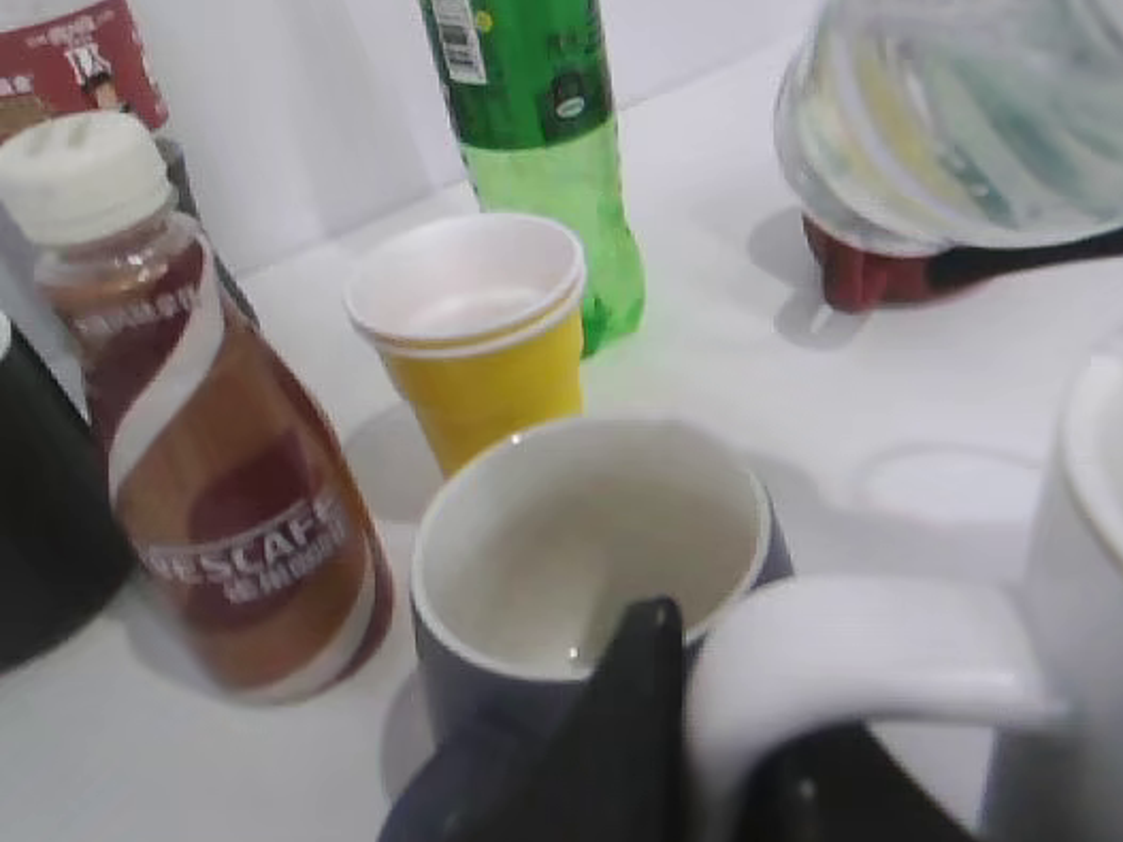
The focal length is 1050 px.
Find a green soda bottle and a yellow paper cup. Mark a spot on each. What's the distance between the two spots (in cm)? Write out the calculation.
Green soda bottle: pixel (523, 116), depth ≈ 36.4 cm
Yellow paper cup: pixel (480, 339), depth ≈ 29.7 cm
Offset across the image ≈ 8.1 cm
Depth offset = 36.4 − 29.7 = 6.7 cm
Total distance = √(offset across the image² + depth offset²) = √(8.1² + 6.7²) = 10.5 cm
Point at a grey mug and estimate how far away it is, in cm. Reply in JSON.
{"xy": [587, 565], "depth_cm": 26.2}
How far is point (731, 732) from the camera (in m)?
0.08
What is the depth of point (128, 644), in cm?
32.2
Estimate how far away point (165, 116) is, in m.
0.38
